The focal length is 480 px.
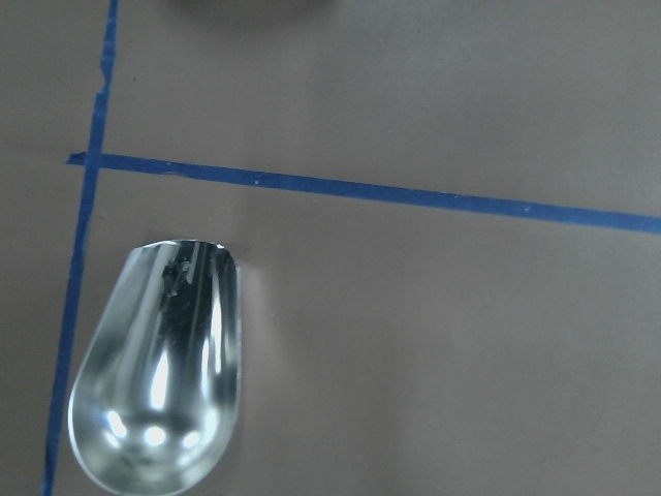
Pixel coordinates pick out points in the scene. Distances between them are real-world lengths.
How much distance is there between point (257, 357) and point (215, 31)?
0.218 metres

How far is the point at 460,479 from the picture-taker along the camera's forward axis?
0.294 m

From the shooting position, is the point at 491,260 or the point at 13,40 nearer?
the point at 491,260

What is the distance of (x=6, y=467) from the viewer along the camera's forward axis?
1.060 ft

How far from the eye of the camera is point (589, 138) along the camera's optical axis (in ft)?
0.964

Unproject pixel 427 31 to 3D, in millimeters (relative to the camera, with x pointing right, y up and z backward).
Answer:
(61, 138, -306)

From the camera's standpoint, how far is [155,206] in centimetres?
31.9

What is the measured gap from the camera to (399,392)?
30.0 cm

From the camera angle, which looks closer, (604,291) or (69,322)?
(604,291)

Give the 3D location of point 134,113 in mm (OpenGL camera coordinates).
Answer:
(-133, 90, -323)

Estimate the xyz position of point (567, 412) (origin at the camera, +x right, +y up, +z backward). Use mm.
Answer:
(143, -101, -290)

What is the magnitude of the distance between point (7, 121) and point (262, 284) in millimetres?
215

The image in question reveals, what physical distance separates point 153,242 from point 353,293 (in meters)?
0.137

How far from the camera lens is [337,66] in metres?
0.311

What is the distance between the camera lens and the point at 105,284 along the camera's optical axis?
321 millimetres

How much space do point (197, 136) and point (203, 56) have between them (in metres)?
0.055

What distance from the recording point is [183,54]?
32.2 centimetres

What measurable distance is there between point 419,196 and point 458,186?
2.5 centimetres

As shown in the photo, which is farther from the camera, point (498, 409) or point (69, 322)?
point (69, 322)

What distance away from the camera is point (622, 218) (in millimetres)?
290

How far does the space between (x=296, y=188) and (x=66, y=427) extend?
0.732 ft
